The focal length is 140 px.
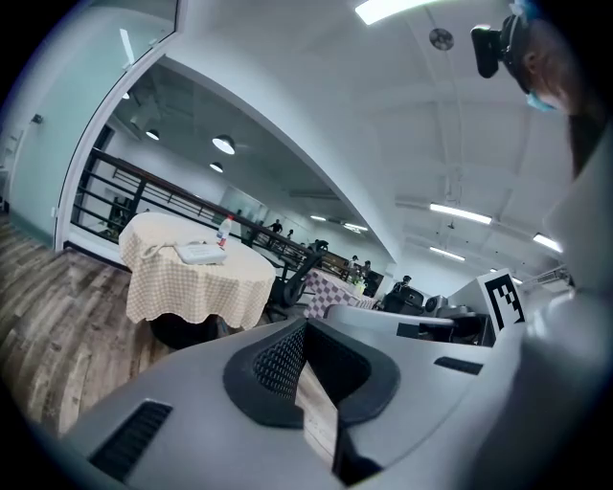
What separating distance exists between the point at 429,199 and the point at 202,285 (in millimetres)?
4795

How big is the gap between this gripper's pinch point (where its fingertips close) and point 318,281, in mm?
1827

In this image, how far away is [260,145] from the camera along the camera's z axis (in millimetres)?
3959

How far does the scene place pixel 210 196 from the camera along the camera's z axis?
17.191 ft

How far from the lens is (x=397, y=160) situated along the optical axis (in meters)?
2.661

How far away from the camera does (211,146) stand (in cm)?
407.6

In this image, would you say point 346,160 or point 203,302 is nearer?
point 203,302

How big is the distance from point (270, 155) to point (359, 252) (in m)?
5.655

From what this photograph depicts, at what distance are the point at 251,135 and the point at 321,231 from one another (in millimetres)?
5842

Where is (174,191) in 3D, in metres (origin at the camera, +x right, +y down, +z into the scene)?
(-1.311, -0.545, 1.101)

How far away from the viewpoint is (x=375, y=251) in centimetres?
634.8

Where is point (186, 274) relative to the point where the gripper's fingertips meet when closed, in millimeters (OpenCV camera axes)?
(-469, 55, 350)

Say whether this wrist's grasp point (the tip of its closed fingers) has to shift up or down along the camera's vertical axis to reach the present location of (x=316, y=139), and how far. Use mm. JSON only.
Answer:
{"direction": "up", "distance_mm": 1614}

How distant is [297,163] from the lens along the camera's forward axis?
431.6 cm

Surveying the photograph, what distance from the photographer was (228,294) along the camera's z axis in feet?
1.943

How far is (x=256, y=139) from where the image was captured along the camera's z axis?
3.638 metres

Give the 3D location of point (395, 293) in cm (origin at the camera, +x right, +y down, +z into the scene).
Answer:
(112.3, 59.6, 161.2)

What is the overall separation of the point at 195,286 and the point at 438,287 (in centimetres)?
677.3

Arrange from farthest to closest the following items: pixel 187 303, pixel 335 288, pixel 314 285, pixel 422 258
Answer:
pixel 422 258
pixel 314 285
pixel 335 288
pixel 187 303

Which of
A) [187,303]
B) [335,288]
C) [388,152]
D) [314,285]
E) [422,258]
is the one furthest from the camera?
[422,258]

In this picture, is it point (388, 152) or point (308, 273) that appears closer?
point (308, 273)

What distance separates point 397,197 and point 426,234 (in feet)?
7.103

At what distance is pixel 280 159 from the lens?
4445 mm

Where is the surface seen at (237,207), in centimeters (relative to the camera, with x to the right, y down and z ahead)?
(-324.4, -184.2, 631.2)

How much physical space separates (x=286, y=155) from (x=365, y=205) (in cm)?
293.0

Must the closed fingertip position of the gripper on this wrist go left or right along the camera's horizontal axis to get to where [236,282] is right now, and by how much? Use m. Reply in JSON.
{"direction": "left", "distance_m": 0.319}

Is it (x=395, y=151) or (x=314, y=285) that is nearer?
(x=314, y=285)
